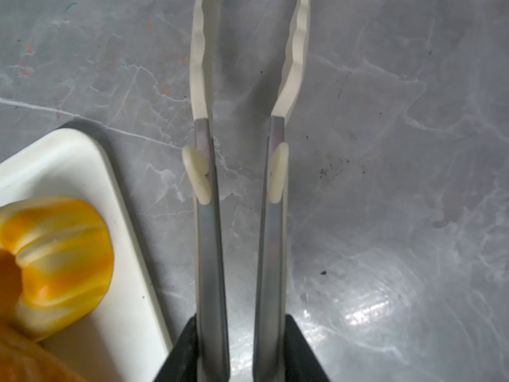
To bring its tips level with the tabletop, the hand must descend 6 cm.
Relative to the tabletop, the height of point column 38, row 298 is 5 cm.
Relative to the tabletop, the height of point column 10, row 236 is 5 cm.
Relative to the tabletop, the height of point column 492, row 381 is 0 cm.
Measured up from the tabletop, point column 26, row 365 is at 6 cm.
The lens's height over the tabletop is 15 cm.
